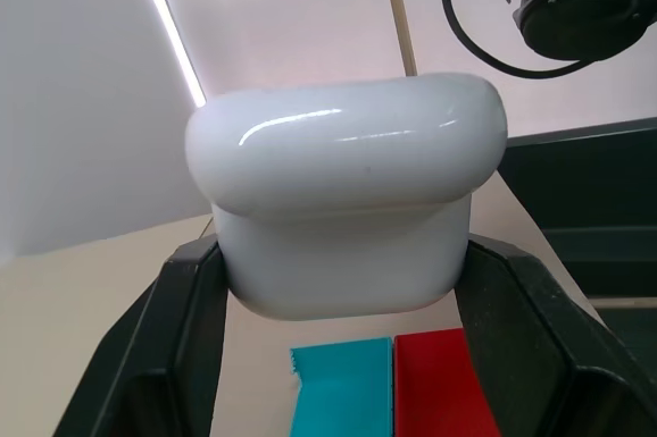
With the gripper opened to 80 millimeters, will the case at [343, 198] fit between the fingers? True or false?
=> true
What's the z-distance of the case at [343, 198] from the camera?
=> 7.2 centimeters
